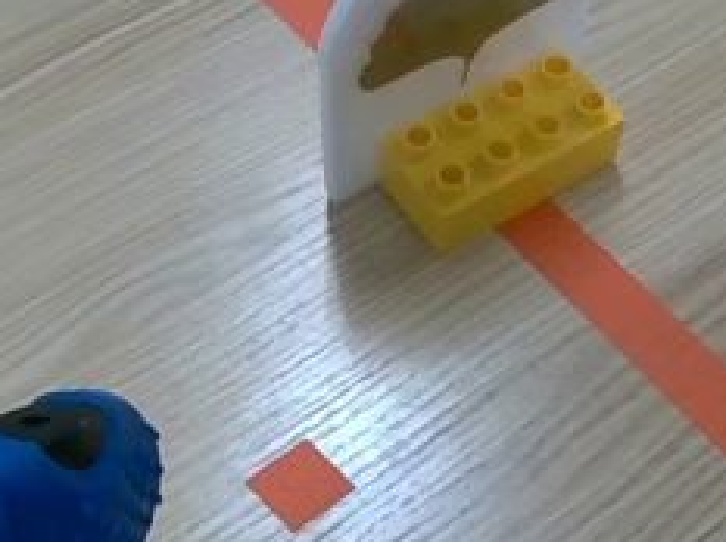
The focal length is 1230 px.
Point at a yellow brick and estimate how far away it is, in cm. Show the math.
Pixel: (521, 138)
Edges: (400, 201), (606, 98)
Apparent size = sqrt((606 - 400)^2 + (201 - 98)^2) = 230 px
Real size: about 6.4 cm
Depth = focal length * real size / apparent size = 1230 * 6.4 / 230 = 34.2 cm
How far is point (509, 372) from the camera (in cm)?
31.8
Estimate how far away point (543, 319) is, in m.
0.326
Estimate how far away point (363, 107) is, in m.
0.325
